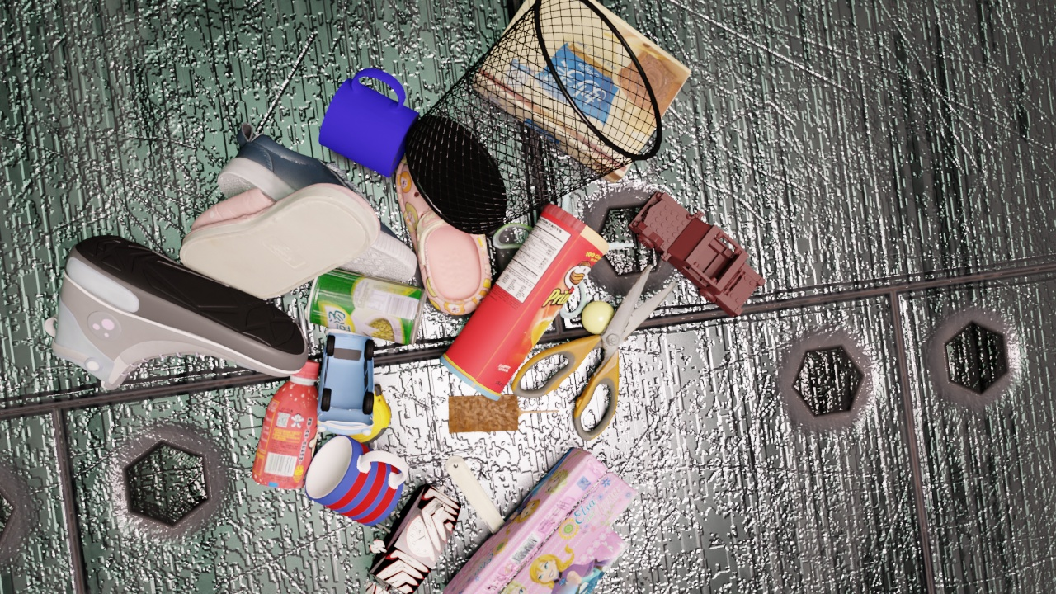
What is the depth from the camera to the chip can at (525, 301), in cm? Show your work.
Opposite edges: (581, 221), (464, 381)
Physical size across the view: about 22.2 cm
Apparent size = sqrt((581 - 464)^2 + (381 - 221)^2) = 198 px
Focal length: about 760 px
Depth = focal length * physical size / apparent size = 760 * 22.2 / 198 = 85.2 cm
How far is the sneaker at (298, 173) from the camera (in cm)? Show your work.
Opposite edges: (229, 162), (418, 276)
Physical size across the view: about 24.3 cm
Apparent size = sqrt((418 - 229)^2 + (276 - 162)^2) = 221 px
Depth = focal length * physical size / apparent size = 760 * 24.3 / 221 = 83.6 cm
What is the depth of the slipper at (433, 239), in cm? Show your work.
Opposite edges: (403, 159), (450, 315)
Physical size across the view: about 18.2 cm
Apparent size = sqrt((450 - 403)^2 + (315 - 159)^2) = 163 px
Depth = focal length * physical size / apparent size = 760 * 18.2 / 163 = 84.9 cm
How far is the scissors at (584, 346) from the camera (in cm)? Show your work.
Opposite edges: (675, 282), (576, 432)
Physical size across the view: about 20.8 cm
Apparent size = sqrt((675 - 576)^2 + (432 - 282)^2) = 180 px
Depth = focal length * physical size / apparent size = 760 * 20.8 / 180 = 87.8 cm
